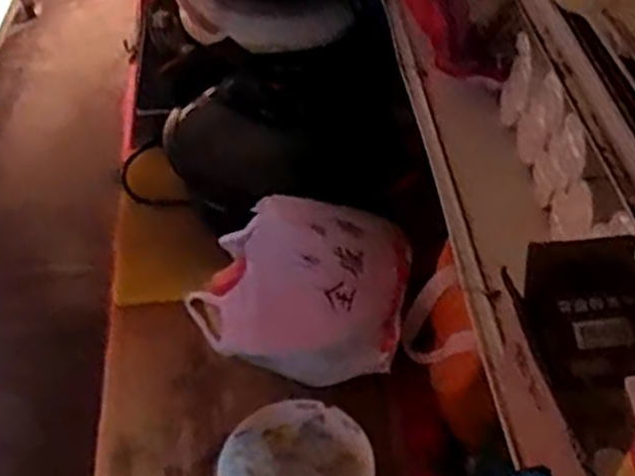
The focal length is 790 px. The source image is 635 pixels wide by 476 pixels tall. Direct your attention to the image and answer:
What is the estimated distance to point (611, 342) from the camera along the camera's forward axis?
0.597 metres

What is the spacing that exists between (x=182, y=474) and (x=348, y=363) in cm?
24.0

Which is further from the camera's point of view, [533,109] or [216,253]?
[216,253]

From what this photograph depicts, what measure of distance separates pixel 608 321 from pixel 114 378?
2.225 feet

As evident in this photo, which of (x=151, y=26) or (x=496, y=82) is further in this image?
(x=151, y=26)

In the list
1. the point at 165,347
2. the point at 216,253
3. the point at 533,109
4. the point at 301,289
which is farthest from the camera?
the point at 216,253

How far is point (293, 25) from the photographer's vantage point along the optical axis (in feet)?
4.519

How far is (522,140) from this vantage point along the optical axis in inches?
37.10

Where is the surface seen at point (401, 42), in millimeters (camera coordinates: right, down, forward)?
(125, -290, 1177)

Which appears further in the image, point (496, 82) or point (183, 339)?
point (183, 339)

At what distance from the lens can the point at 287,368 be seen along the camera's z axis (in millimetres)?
1008

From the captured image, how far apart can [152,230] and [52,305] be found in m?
0.713

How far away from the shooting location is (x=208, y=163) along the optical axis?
131.6 centimetres

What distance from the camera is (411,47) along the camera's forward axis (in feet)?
3.752

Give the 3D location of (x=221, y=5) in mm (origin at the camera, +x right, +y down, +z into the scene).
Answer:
(-162, -393, 1349)

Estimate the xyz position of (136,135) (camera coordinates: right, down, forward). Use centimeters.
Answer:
(-33.4, -19.0, 147.7)

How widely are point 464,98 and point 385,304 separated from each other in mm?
298

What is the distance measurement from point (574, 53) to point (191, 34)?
39.79 inches

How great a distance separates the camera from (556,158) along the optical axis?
2.775 feet

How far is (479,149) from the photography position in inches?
40.99

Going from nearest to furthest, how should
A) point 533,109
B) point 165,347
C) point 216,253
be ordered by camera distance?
point 533,109, point 165,347, point 216,253

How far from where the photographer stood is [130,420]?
1022 mm

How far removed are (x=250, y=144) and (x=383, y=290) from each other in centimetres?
41.9
